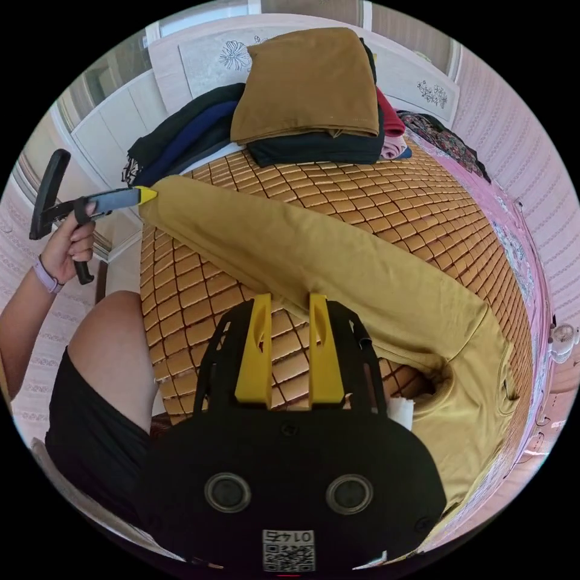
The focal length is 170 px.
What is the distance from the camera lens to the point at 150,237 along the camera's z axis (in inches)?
8.65

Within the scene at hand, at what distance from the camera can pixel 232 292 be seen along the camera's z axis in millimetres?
187

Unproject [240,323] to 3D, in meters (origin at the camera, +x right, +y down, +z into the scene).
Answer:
(-0.028, 0.015, 0.090)

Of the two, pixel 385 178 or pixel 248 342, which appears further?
pixel 385 178

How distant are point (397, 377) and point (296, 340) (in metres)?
0.12

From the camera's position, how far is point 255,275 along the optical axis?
0.603 ft

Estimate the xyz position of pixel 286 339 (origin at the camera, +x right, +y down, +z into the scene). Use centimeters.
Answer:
(-0.5, 4.4, 17.2)

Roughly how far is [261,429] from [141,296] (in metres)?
0.26

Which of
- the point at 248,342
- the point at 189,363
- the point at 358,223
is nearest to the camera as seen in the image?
the point at 248,342

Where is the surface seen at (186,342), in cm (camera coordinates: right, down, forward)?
(-12.2, 5.4, 17.0)

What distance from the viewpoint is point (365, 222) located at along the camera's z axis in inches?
8.47

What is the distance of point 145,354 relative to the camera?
171 mm

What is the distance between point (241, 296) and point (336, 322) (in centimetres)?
12.5

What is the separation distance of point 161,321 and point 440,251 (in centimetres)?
41.9

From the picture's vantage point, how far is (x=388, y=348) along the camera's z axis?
0.526ft

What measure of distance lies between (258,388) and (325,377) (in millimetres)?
27

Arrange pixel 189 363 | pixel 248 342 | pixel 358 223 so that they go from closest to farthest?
1. pixel 248 342
2. pixel 189 363
3. pixel 358 223

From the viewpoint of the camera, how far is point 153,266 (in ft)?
0.67

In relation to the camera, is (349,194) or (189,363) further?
(349,194)

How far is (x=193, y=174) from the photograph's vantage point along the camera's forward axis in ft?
0.87

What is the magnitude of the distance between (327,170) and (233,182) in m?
0.17

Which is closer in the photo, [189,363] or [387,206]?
[189,363]

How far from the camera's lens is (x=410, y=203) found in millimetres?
232
